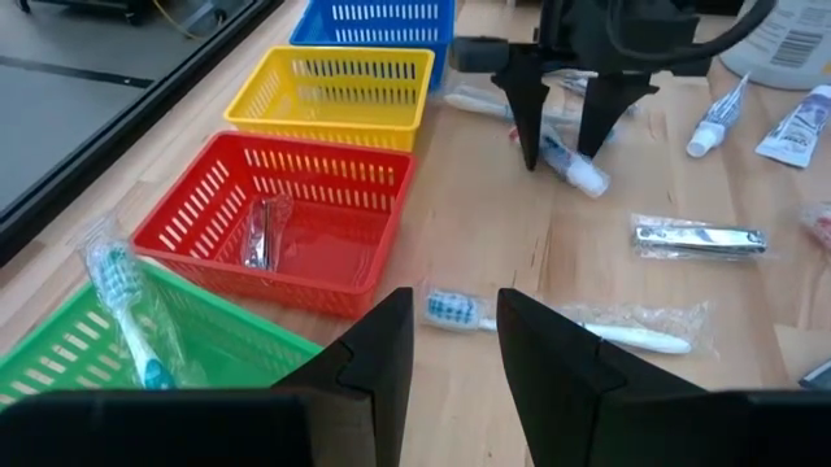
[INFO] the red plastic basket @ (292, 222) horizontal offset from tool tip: Left: 10.7 centimetres
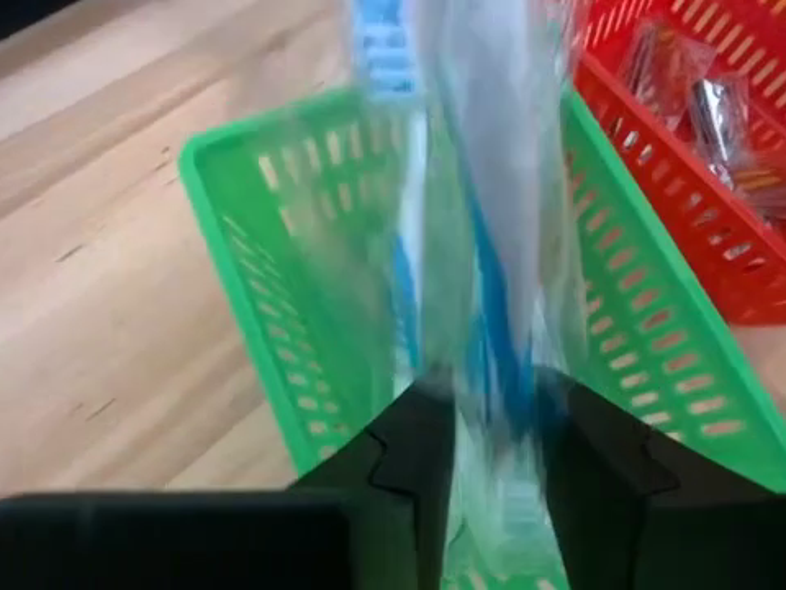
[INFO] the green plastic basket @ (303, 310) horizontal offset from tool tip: Left: 5.7 centimetres
